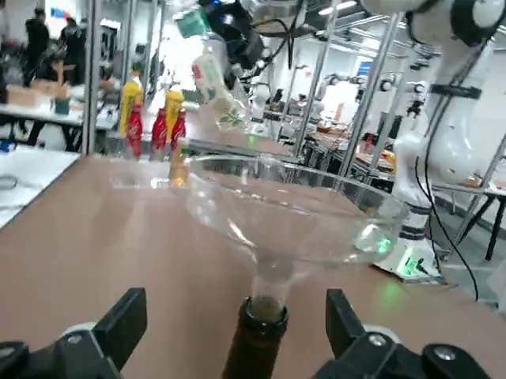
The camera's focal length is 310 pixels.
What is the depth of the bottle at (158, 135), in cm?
112.1
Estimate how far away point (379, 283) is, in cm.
80.9
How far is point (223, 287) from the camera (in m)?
0.661
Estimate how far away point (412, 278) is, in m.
0.837
